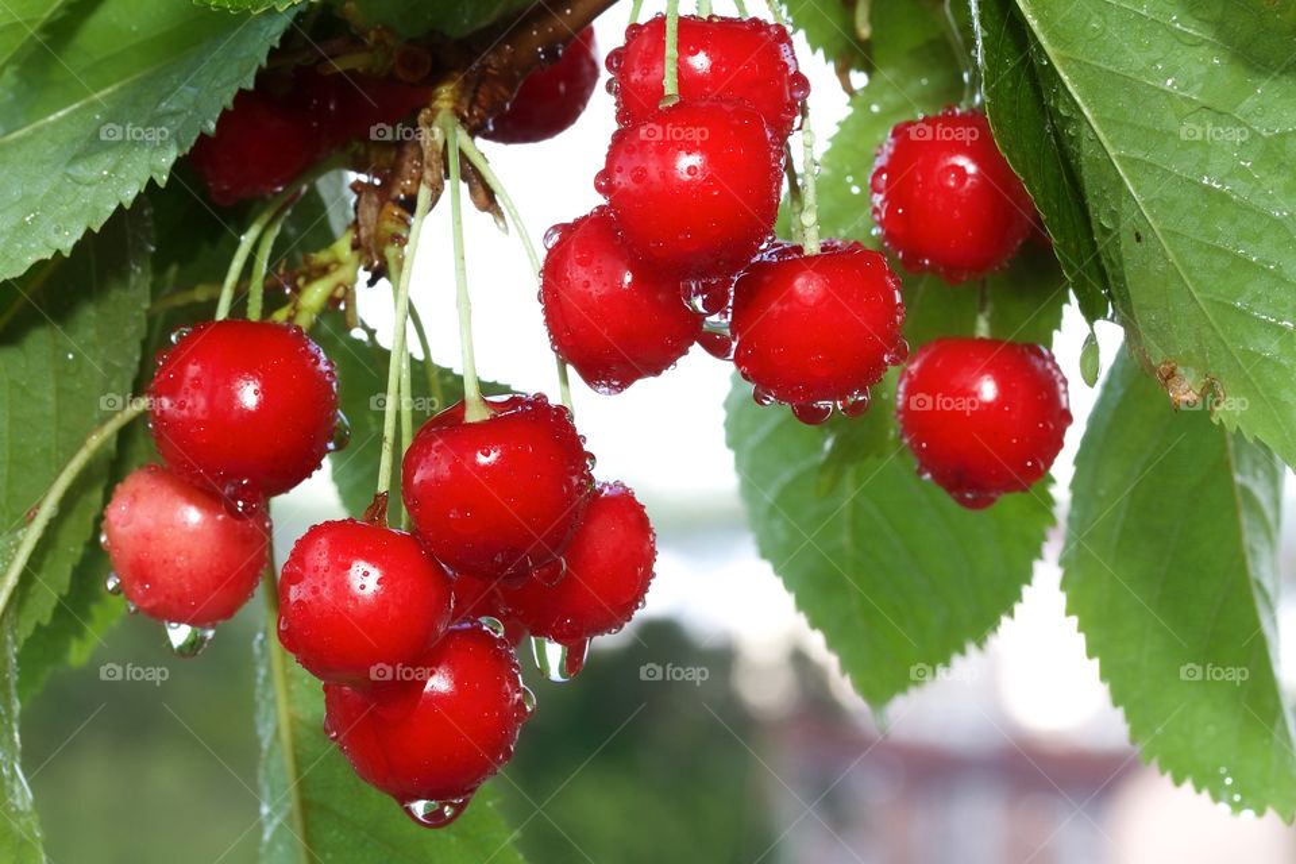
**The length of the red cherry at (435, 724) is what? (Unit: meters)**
0.020 m

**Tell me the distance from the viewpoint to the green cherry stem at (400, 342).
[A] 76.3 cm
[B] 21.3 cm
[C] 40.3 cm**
[B] 21.3 cm

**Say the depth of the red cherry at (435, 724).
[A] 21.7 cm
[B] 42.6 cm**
[A] 21.7 cm

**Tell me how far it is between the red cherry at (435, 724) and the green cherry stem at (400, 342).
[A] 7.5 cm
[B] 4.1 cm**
[B] 4.1 cm

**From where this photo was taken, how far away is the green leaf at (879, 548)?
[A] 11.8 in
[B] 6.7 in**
[A] 11.8 in

